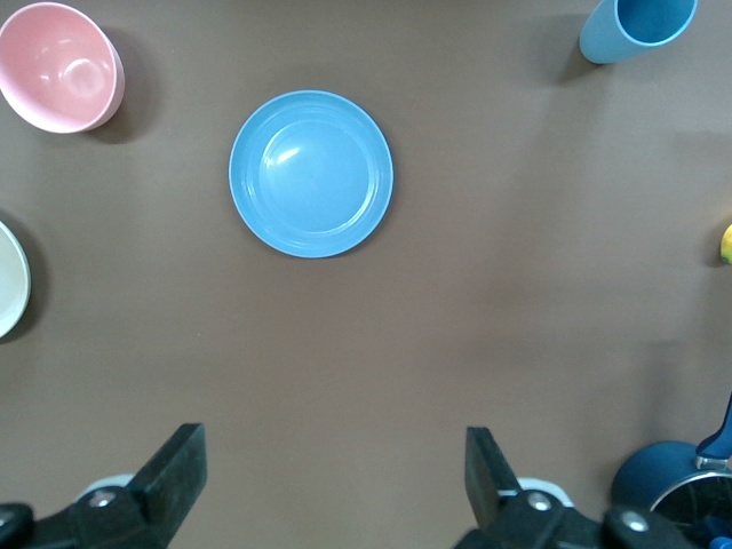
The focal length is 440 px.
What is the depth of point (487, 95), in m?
0.540
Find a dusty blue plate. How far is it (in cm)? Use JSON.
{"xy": [311, 173], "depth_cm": 55.6}
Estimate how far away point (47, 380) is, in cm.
61.3
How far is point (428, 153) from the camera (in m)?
0.554
